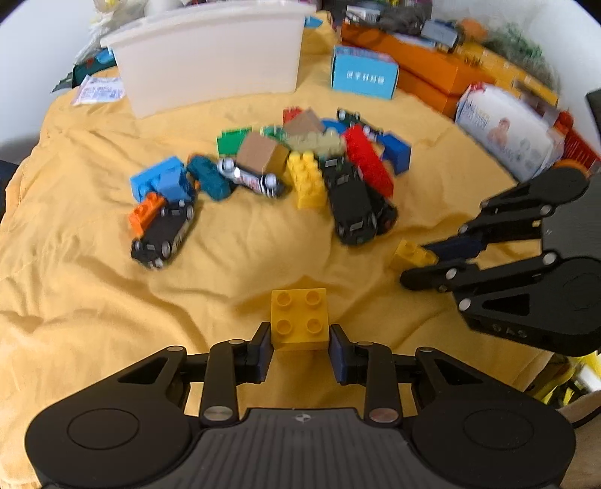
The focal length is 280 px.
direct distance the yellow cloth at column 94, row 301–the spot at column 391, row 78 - 45.2 centimetres
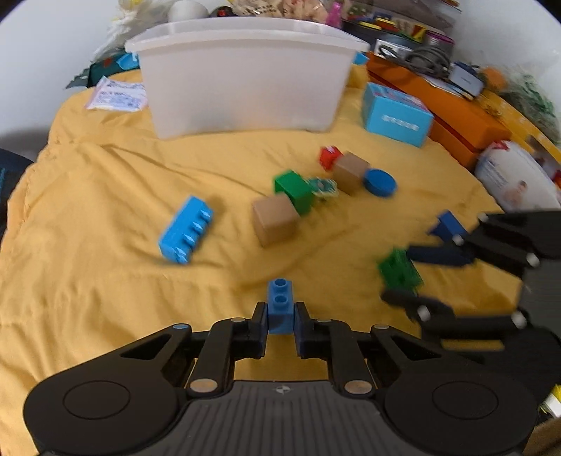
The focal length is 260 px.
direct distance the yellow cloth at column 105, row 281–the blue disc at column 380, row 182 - 27.6 centimetres
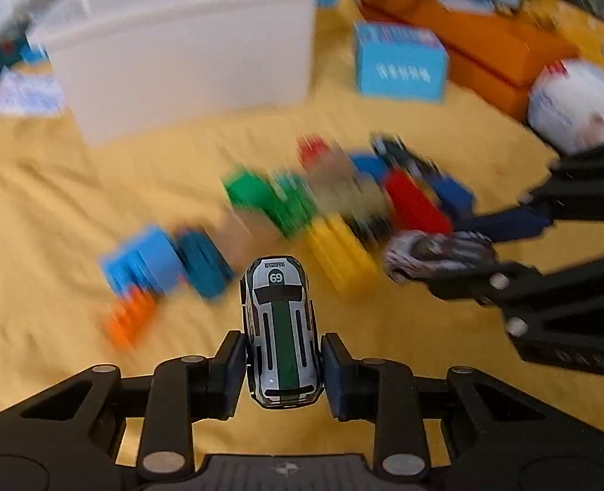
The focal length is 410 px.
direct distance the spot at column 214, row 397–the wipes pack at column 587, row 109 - 42.8 centimetres
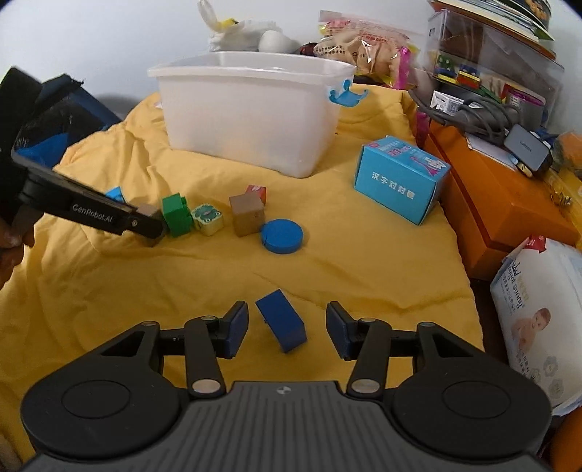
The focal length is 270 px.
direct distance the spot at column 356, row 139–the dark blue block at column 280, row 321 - 35.1 centimetres
